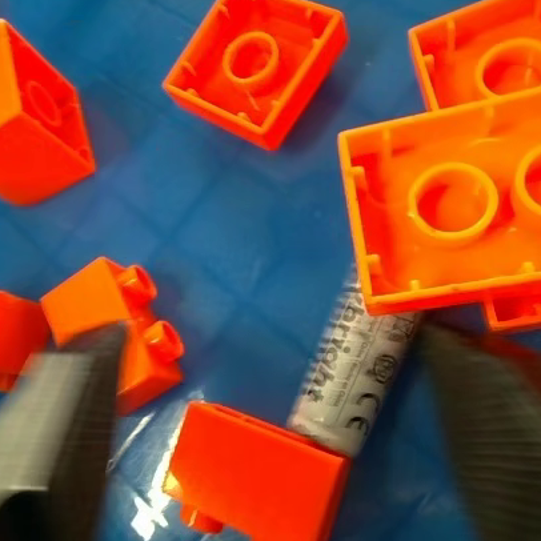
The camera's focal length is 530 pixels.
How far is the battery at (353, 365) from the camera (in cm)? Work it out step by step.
Actual size ≈ 1.6 cm
Edge pixels: (318, 349), (391, 382)
Size in the image = √((391 − 318)² + (382 − 349)²) = 80 px
Depth = focal length × actual size ÷ size in the image = 530 × 1.6 ÷ 80 = 10.6 cm
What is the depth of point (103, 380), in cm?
7.9
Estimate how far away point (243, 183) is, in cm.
14.1
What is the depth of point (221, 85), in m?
0.137
